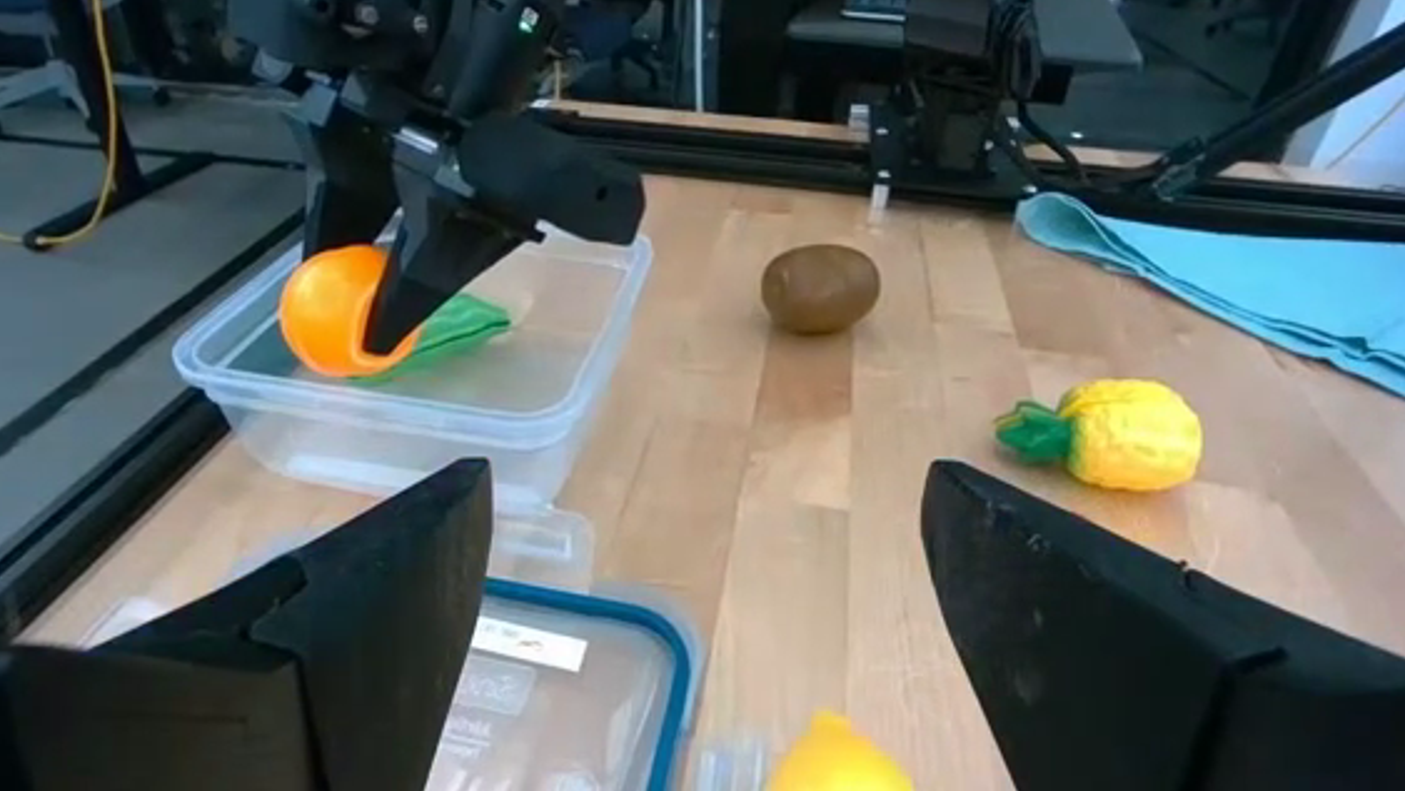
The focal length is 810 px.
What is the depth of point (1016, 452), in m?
0.374
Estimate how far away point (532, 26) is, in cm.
29.3
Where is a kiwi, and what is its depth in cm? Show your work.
Location: (822, 288)
Edges: (762, 290), (879, 290)
Apparent size = 879 − 762 = 117 px
Physical size ≈ 6.4 cm
Distance = focal length × physical size / apparent size = 810 × 6.4 / 117 = 44.3 cm
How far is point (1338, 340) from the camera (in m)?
0.448
